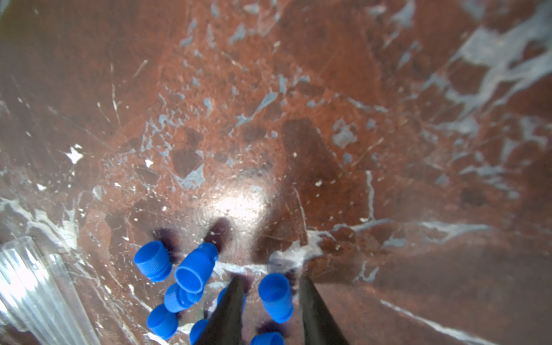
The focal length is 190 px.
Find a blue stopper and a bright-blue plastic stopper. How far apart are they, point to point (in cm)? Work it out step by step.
Blue stopper: at (274, 289), depth ≈ 9.5 cm
Bright-blue plastic stopper: at (152, 260), depth ≈ 10.7 cm
Difference across the image ≈ 6.8 cm
Depth difference = 10.7 - 9.5 = 1.2 cm
Distance = √(difference across the image² + depth difference²) = √(6.8² + 1.2²) = 6.9 cm
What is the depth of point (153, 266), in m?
0.108
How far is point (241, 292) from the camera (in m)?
0.094
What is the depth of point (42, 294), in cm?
19.7
